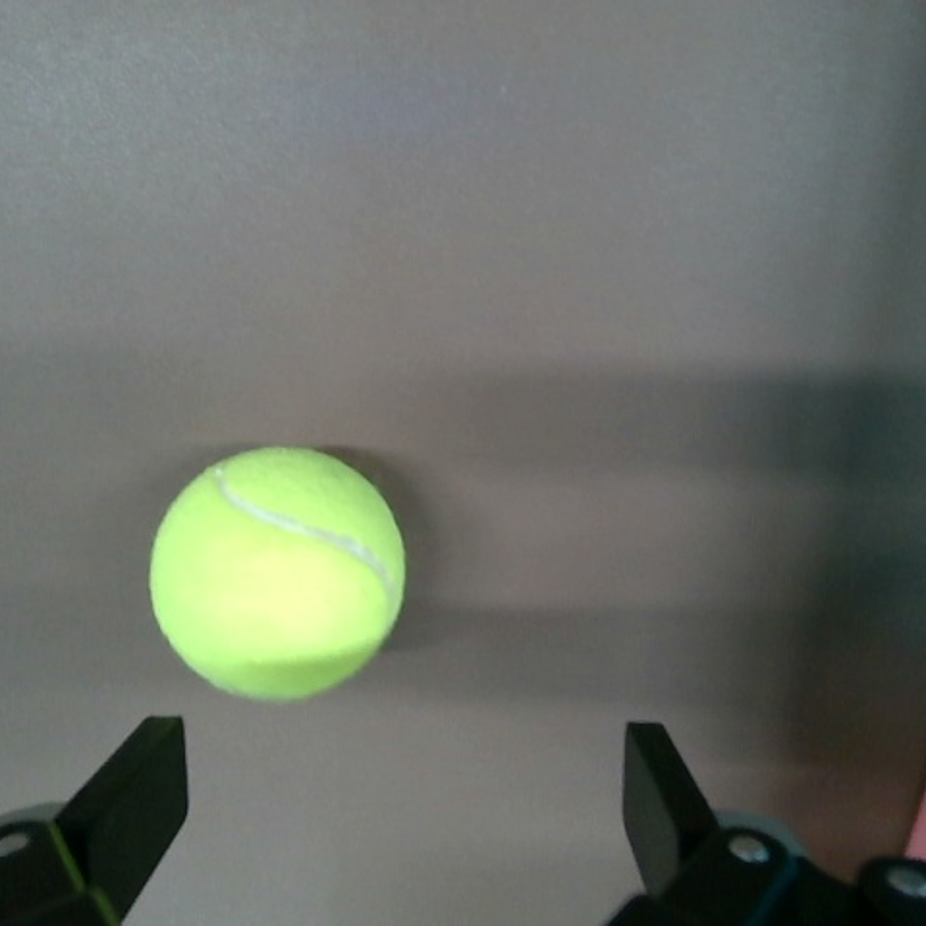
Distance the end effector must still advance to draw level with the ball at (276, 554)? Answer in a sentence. In the gripper's forward direction, the gap from the tips to the ball at (276, 554) measures 15 millimetres.
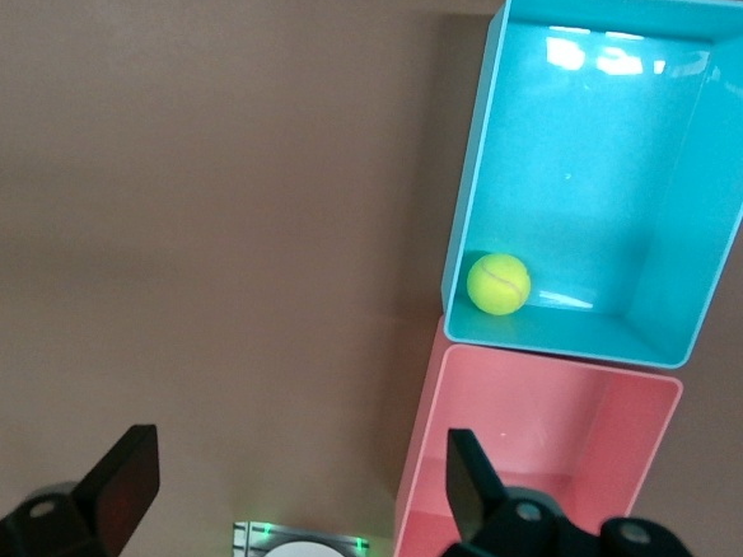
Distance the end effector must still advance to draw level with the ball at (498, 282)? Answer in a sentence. In the gripper's forward direction, the gap from the tips to the ball at (498, 282) measures 344 millimetres.
